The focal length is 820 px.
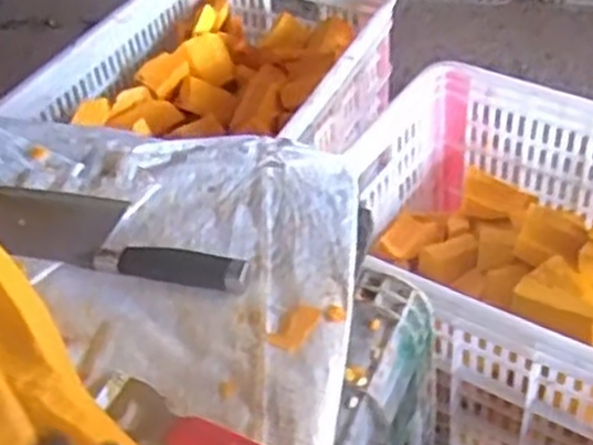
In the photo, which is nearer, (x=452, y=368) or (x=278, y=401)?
(x=278, y=401)

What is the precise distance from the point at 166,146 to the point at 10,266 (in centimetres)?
21.5

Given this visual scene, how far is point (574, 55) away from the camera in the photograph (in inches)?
63.79

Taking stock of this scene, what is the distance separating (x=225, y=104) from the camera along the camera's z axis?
124.3cm

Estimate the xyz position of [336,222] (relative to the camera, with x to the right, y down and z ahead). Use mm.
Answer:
(37, 0, 761)

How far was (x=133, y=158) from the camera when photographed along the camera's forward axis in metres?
0.84

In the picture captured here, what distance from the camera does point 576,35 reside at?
166.2 cm

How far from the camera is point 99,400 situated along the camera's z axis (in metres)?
0.62

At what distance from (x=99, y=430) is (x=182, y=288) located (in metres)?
0.16

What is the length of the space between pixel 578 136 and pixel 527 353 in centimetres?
37.1

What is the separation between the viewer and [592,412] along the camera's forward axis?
0.77 meters

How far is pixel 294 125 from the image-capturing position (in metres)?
1.05

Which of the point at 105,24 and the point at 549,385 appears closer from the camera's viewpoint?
the point at 549,385

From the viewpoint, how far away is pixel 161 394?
62.9 centimetres

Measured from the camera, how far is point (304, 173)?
807 millimetres

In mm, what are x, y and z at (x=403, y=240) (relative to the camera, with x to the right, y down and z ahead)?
(140, 23, 1064)

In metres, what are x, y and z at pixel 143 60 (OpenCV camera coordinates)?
(-0.233, -0.248, 1.302)

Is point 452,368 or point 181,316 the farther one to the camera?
point 452,368

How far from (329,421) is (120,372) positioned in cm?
16.6

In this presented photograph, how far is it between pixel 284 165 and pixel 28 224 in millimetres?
242

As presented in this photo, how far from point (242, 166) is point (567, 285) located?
40.1 cm

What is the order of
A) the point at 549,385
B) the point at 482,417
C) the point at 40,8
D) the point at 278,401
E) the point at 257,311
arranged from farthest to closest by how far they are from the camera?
1. the point at 40,8
2. the point at 482,417
3. the point at 549,385
4. the point at 257,311
5. the point at 278,401

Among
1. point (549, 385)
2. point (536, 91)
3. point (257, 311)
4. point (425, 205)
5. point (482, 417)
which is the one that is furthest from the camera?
point (425, 205)
